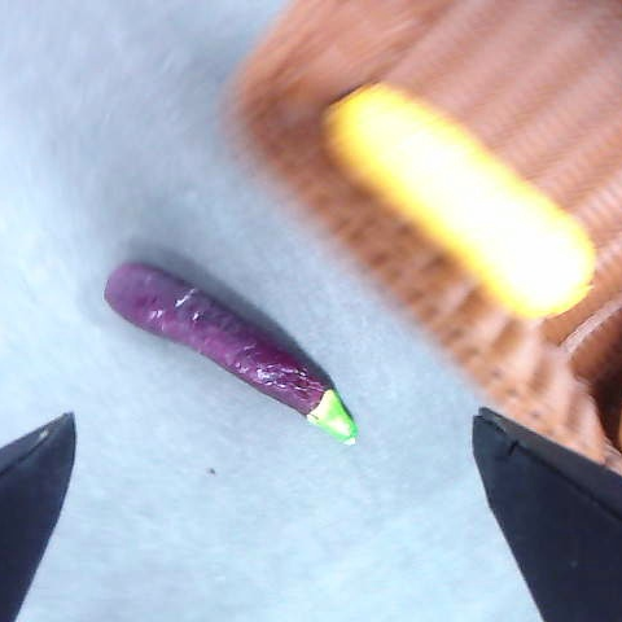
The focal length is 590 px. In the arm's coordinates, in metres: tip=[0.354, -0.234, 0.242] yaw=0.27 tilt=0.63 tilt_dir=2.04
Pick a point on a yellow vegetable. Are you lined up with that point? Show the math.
Yellow vegetable: pixel (463, 200)
Where the gripper would land, going straight down: (334, 453)
Offset right in the picture: about 0.068 m
Offset up in the picture: about 0.110 m
Picture right, in the arm's axes = (cos(yaw), sin(yaw)) = (cos(0.27), sin(0.27)) = (0.964, 0.267)
Picture up, in the arm's axes = (-sin(yaw), cos(yaw)) = (-0.267, 0.964)
Move = offset right * picture right + offset up * picture up = 0.068 * (0.964, 0.267) + 0.110 * (-0.267, 0.964) = (0.036, 0.124) m
New position = tip + move = (0.354, -0.234) + (0.036, 0.124) = (0.390, -0.110) m
Distance to move = sqrt(0.036^2 + 0.124^2) = 0.129 m
Lined up (within 0.02 m)? 0.129 >= 0.02, so no
